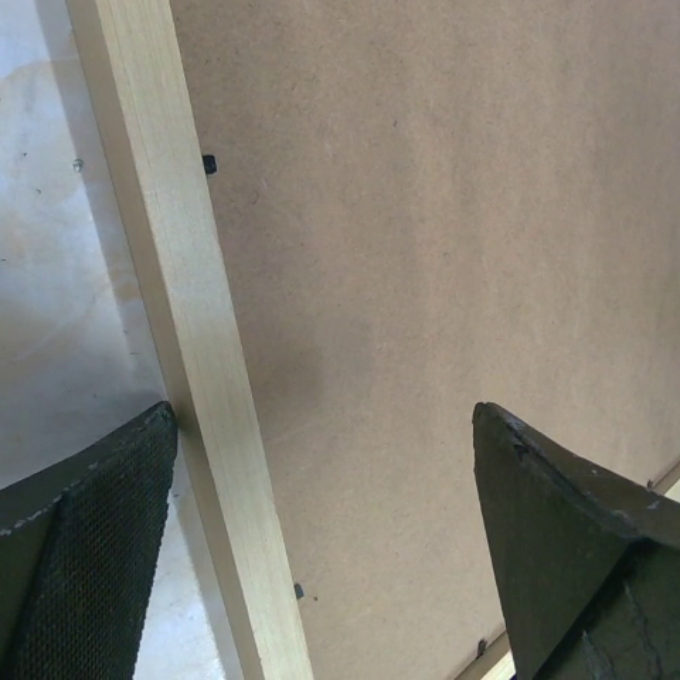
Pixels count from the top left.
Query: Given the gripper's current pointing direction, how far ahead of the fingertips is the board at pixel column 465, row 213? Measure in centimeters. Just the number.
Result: 8.1
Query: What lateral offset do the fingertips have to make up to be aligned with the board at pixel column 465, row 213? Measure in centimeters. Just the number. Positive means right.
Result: +4.6
